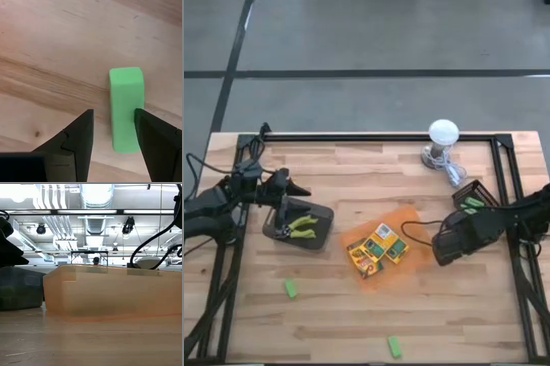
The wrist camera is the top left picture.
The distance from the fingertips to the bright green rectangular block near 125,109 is 8 millimetres.
